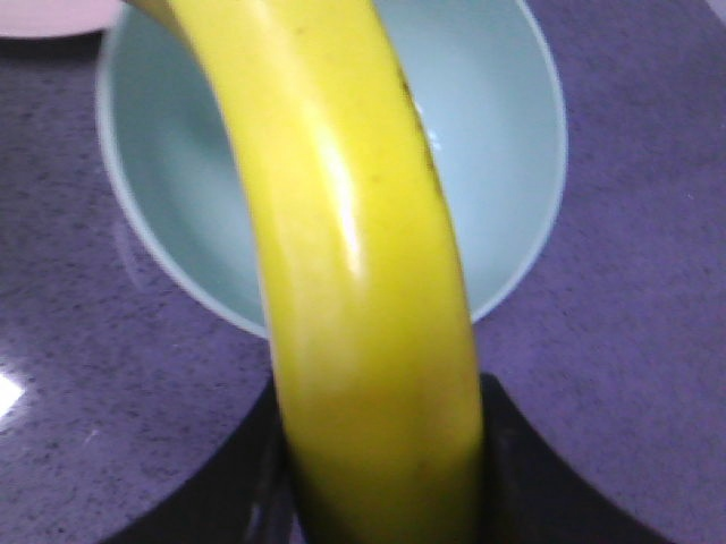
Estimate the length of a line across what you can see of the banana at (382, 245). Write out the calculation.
Actual span ≈ 3.0 cm
Edge pixels: (262, 285), (450, 224)
Apparent span = √((450 − 262)² + (285 − 224)²) = 198 px
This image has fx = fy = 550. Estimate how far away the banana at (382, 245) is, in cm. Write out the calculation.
Depth = focal length × actual span / apparent span = 550 × 3.0 / 198 = 8.3 cm
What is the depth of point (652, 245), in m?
0.422
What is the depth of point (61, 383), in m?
0.256
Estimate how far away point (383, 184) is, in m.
0.077
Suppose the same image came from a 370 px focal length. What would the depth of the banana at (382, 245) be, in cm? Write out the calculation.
Depth = focal length × actual span / apparent span = 370 × 3.0 / 198 = 5.6 cm
